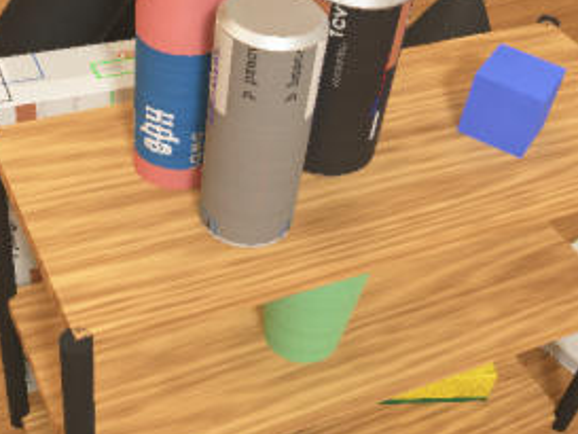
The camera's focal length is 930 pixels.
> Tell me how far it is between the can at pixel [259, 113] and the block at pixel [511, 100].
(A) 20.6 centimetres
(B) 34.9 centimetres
A
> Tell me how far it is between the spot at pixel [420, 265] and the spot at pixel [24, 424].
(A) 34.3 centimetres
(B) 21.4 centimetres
A
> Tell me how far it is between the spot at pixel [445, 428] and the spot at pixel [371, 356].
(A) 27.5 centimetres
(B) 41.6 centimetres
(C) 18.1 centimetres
C
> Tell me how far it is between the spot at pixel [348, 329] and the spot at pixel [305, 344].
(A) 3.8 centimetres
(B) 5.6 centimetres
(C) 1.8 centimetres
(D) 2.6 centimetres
B
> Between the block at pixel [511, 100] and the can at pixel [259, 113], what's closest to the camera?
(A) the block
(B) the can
B
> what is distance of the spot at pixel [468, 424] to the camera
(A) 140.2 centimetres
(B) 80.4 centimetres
B
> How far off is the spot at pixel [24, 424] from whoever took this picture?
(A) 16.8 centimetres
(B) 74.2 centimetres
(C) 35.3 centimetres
B
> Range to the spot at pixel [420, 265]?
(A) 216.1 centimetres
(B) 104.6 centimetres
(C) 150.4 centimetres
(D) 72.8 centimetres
D
